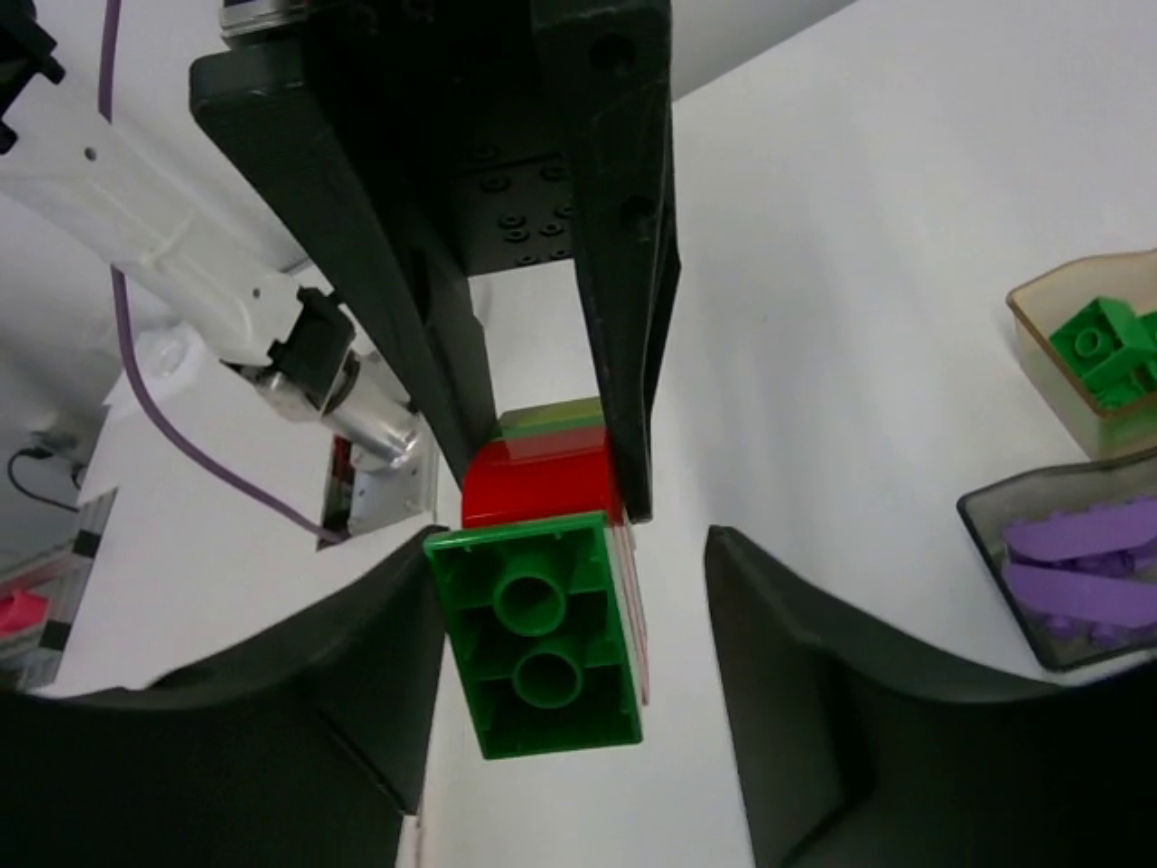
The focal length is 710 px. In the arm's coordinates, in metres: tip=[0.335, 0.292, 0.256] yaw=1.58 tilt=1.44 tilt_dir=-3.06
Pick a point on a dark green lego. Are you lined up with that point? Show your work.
Dark green lego: pixel (525, 588)
Going straight down, the gripper lands at: (578, 546)
Gap right in the picture ≈ -0.003 m
Gap up in the picture ≈ -0.013 m
Picture right, in the arm's axes = (cos(yaw), sin(yaw)) = (cos(1.58), sin(1.58)) = (-0.009, 1.000)
Picture up, in the arm's axes = (-sin(yaw), cos(yaw)) = (-1.000, -0.009)
Move = gap right · picture right + gap up · picture up = -0.003 · (-0.009, 1.000) + (-0.013) · (-1.000, -0.009) = (0.013, -0.003) m
Goal = tip + move = (0.335, 0.292) + (0.013, -0.003) = (0.348, 0.289) m
Length of the move = √(0.013² + (-0.003)²) = 0.013 m
Lined up (within 0.02 m)? 0.013 < 0.02, so yes
